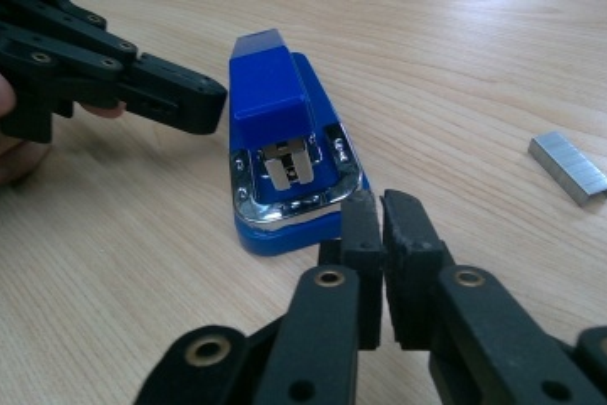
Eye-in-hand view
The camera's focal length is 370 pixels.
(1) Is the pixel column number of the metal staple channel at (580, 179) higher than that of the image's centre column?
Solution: Yes
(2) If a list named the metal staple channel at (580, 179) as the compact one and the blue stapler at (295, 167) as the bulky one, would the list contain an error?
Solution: No
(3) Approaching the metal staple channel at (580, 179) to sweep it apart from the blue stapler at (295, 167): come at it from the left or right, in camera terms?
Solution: Left
